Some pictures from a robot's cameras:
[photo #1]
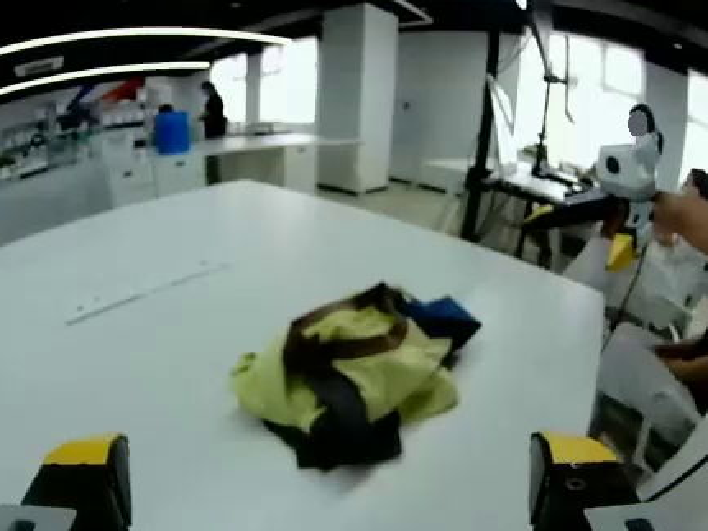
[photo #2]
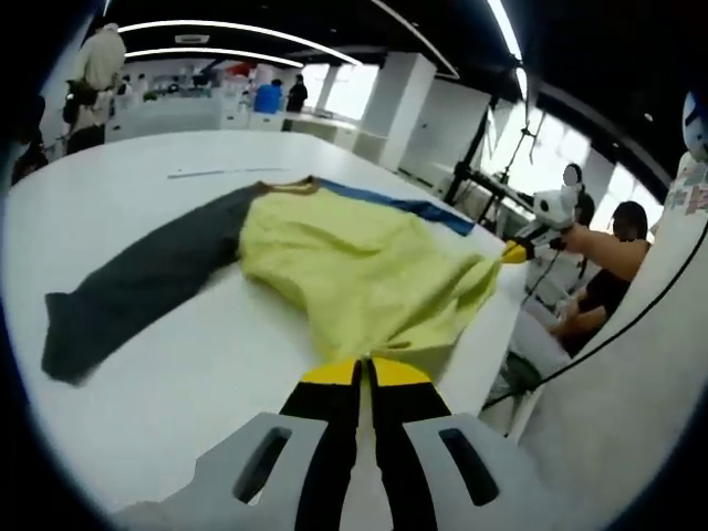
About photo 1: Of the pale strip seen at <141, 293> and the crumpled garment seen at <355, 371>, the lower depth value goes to the crumpled garment.
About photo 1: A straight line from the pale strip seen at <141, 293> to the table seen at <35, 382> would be 8.6 inches long.
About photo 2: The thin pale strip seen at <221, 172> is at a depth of 15.8 inches.
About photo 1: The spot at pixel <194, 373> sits 12.6 inches from the camera.
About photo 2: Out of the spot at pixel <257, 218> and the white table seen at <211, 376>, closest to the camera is the white table seen at <211, 376>.
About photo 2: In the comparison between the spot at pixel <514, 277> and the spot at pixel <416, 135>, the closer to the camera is the spot at pixel <514, 277>.
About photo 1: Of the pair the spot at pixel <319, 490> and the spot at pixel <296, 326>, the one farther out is the spot at pixel <296, 326>.
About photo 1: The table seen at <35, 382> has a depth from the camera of 10.1 inches.
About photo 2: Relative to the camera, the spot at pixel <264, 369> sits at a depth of 5.9 inches.
